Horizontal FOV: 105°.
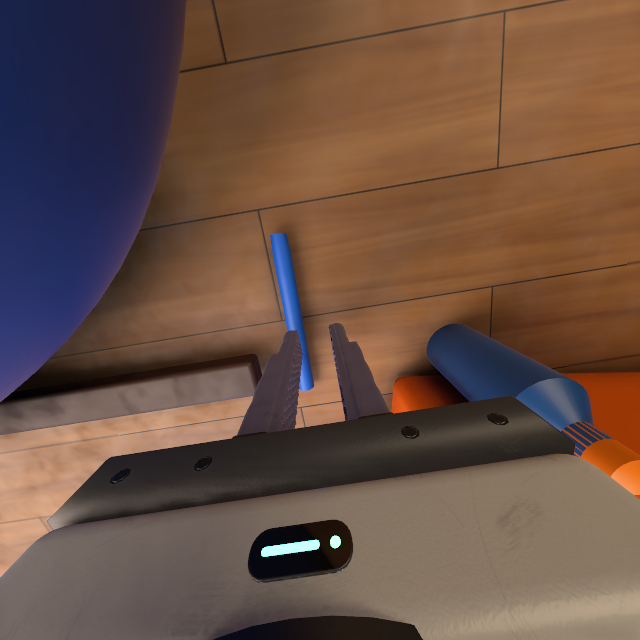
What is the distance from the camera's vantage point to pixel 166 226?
208 mm

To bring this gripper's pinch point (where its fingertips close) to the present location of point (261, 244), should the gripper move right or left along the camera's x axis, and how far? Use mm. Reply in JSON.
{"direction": "left", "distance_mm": 48}

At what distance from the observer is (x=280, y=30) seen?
0.173 metres

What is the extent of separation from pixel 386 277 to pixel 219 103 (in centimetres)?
19.1

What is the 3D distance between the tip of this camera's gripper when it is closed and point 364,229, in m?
0.106

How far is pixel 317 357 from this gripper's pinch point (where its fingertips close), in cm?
4.4

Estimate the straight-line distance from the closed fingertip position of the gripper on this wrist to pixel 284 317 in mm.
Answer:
45

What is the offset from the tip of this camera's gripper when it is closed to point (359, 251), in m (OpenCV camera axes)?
(0.039, -0.079, 0.010)

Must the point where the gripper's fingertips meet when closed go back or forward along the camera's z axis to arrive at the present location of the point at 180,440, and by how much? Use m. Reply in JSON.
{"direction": "forward", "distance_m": 0.064}

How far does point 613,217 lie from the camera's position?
21.5cm

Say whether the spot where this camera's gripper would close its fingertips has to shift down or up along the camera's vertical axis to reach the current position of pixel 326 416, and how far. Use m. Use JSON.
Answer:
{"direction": "down", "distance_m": 0.090}

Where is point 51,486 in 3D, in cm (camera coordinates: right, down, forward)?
(-31.7, 19.7, 28.6)

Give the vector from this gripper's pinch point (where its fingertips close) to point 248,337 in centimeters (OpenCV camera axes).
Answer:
(-6.7, 0.0, 3.1)

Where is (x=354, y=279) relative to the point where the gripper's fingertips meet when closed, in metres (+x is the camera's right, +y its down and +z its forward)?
(0.036, -0.055, 0.017)

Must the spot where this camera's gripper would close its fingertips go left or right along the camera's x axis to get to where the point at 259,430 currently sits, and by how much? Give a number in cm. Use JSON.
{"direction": "left", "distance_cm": 1.9}

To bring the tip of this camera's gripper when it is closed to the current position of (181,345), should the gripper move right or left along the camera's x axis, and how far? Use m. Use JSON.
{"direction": "left", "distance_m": 0.133}

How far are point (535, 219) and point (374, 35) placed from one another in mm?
195

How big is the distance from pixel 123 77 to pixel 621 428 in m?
0.319

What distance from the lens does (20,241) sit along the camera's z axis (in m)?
0.064

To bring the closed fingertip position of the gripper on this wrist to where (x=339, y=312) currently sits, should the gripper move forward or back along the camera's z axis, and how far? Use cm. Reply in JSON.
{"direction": "forward", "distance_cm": 2.6}
